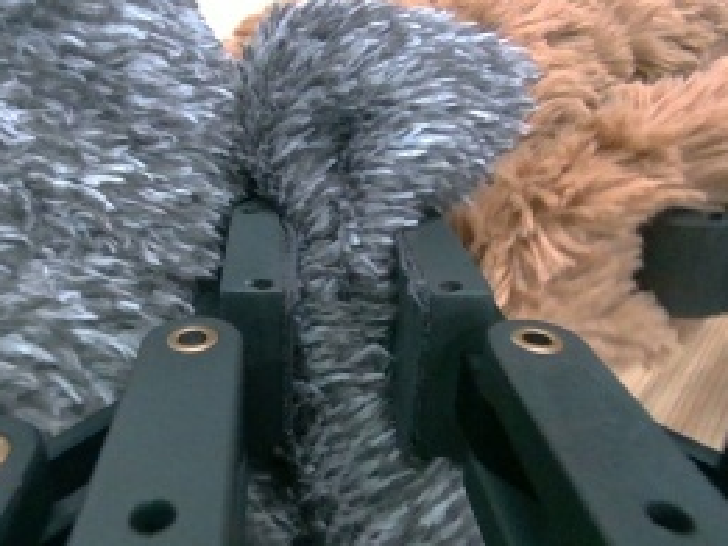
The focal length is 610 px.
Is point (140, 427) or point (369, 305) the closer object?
point (140, 427)

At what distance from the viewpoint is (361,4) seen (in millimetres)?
103

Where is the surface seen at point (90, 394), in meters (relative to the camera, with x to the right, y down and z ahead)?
(-0.040, 0.018, 0.084)

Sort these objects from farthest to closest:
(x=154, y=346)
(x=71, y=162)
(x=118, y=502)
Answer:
(x=71, y=162)
(x=154, y=346)
(x=118, y=502)

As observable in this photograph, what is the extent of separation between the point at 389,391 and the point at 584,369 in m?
0.030

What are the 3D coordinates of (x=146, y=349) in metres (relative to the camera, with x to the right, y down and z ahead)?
(-0.026, 0.009, 0.070)

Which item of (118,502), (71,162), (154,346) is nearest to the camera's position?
(118,502)

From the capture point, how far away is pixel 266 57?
0.338 feet

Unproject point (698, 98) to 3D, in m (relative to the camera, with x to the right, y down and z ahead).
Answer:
(0.067, -0.036, 0.130)

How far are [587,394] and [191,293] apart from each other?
59 millimetres

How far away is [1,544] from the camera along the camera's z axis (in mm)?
48

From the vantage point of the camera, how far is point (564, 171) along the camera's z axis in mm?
127

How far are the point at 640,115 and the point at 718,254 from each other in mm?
31

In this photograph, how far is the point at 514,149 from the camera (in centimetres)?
11.6

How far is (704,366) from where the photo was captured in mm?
235

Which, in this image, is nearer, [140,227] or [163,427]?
[163,427]

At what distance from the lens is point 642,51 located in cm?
14.5

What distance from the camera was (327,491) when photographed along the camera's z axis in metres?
0.089

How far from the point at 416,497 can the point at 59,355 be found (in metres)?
0.055

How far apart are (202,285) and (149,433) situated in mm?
41

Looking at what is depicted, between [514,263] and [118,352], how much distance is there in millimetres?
71

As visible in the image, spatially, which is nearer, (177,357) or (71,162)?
(177,357)

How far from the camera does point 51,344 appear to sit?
0.082 meters
